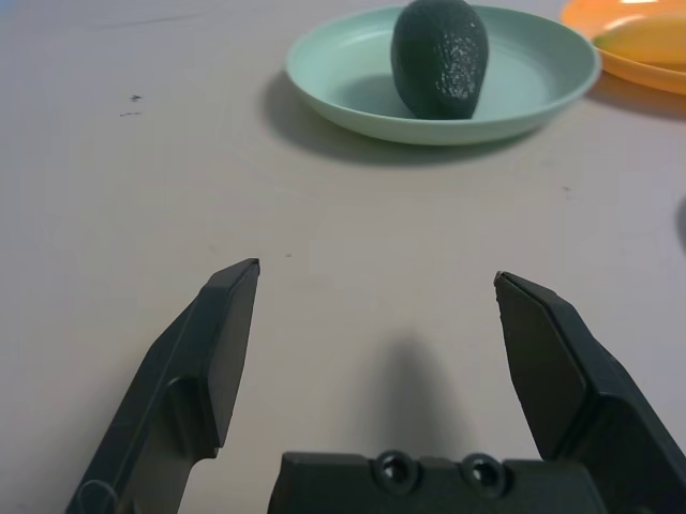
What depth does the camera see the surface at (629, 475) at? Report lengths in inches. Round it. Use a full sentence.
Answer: The distance between the lens and the surface at (629, 475) is 3 in.
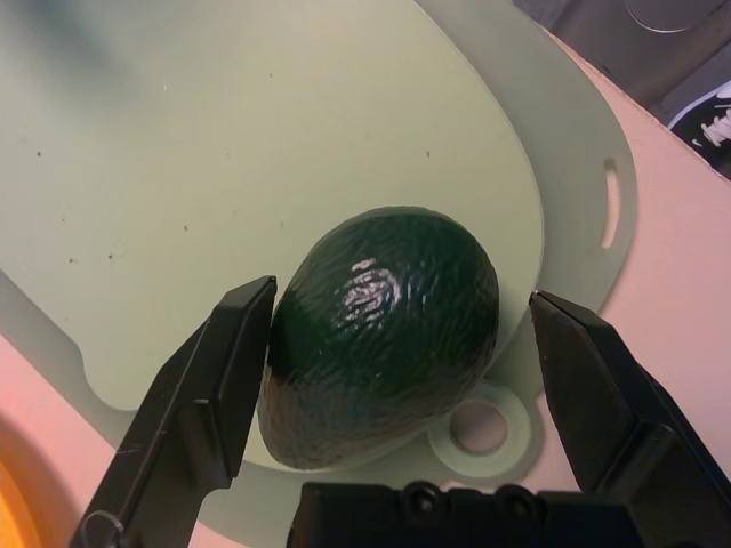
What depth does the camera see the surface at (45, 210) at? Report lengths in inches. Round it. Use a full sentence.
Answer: The distance between the lens and the surface at (45, 210) is 7 in.
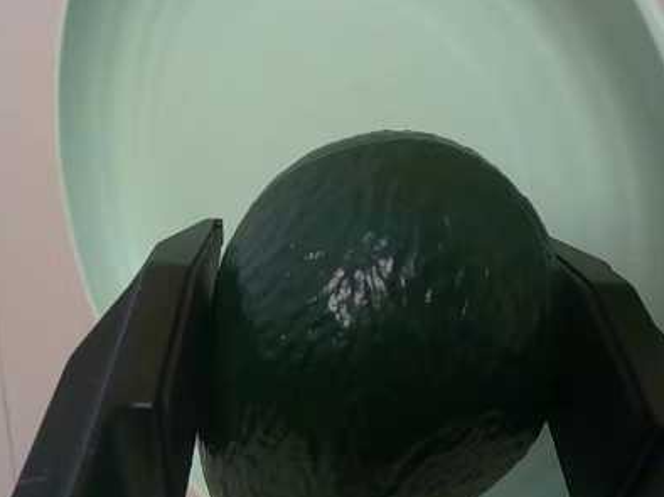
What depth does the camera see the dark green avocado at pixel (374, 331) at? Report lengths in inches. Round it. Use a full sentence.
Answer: The distance between the lens and the dark green avocado at pixel (374, 331) is 3 in.
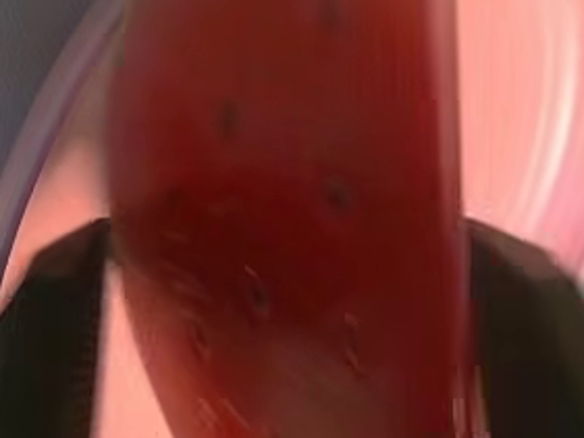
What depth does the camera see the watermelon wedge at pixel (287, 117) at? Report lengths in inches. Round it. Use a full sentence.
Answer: The distance between the lens and the watermelon wedge at pixel (287, 117) is 4 in.
